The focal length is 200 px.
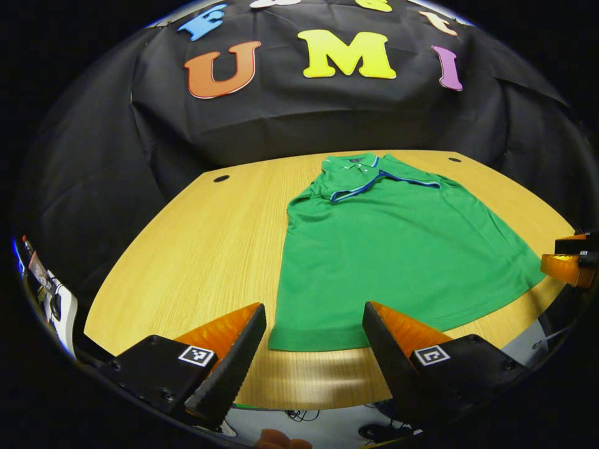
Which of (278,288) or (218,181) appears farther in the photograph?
(218,181)

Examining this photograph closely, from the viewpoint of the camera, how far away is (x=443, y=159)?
0.520m

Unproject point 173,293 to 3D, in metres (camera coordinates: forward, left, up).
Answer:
(0.212, 0.170, -0.102)

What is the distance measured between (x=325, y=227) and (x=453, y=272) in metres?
0.188

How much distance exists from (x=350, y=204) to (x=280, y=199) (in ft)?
0.466

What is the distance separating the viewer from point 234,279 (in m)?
0.229

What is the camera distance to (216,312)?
0.188 meters

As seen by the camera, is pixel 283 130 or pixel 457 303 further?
pixel 283 130

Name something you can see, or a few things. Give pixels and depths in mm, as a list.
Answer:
- green polo shirt (393,255): 214 mm
- wooden table (193,249): 289 mm

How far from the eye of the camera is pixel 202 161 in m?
0.678

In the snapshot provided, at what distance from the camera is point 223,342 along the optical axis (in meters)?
0.087

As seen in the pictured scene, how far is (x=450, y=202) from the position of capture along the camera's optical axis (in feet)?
0.958

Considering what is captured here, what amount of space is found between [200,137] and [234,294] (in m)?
0.676

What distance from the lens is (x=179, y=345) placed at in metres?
0.068

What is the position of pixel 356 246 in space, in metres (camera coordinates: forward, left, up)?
(0.242, -0.072, -0.032)

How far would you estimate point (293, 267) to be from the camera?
229 millimetres

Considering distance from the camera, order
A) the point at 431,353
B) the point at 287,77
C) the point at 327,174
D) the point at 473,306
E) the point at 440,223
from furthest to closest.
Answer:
the point at 287,77 > the point at 327,174 > the point at 440,223 > the point at 473,306 > the point at 431,353

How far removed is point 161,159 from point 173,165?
2.80 inches
